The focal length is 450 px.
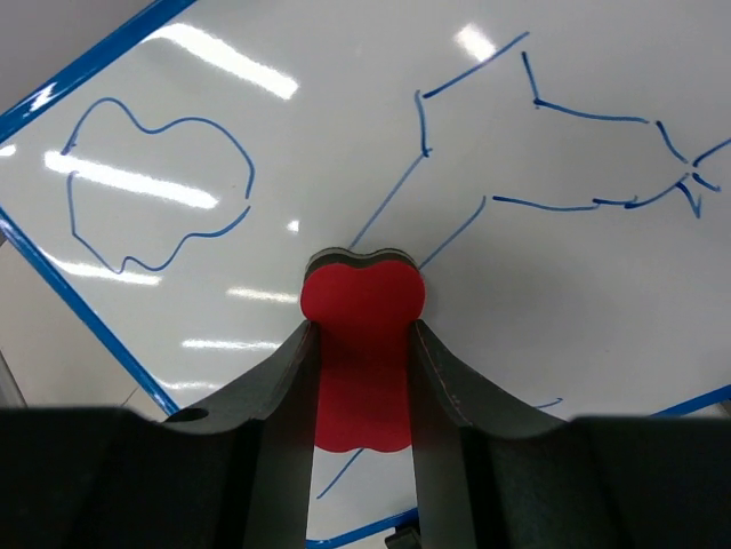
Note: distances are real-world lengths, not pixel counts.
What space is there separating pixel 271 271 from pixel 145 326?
0.05 meters

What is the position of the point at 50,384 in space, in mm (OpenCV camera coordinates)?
(-229, 76, 320)

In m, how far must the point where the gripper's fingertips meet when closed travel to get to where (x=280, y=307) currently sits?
0.03

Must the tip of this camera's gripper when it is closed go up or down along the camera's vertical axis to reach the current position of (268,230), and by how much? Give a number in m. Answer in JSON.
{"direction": "up", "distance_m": 0.034}

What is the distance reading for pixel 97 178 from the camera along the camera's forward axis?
0.14 meters

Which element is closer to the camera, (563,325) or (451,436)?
(451,436)

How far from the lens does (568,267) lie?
15.4cm

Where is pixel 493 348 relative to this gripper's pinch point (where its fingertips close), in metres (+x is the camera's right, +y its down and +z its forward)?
(0.049, 0.008, 0.016)

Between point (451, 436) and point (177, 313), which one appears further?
point (177, 313)

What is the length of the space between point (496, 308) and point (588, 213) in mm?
44

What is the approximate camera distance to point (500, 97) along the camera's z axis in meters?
0.14

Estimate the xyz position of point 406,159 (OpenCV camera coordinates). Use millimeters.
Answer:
(12, -38, 141)

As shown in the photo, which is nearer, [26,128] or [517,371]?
[26,128]

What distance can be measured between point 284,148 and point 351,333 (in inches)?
2.44

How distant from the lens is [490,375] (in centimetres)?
17.0

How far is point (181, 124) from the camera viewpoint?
13.6 cm

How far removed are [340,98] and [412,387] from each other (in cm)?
9.0

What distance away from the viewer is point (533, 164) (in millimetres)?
141

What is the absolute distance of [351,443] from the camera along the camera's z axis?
15.4cm

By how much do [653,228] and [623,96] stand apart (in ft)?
0.15

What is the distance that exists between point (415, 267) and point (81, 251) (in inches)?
4.45

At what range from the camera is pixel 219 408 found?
0.250ft

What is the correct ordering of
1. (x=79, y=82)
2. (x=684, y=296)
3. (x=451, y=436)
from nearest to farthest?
(x=451, y=436), (x=79, y=82), (x=684, y=296)

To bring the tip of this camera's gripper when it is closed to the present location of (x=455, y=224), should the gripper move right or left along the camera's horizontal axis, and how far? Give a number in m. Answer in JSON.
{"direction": "right", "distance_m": 0.031}

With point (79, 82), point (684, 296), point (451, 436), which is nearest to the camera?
point (451, 436)

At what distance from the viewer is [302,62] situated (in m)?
0.13

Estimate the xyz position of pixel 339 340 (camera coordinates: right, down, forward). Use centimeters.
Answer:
(-0.9, 1.9, 14.3)
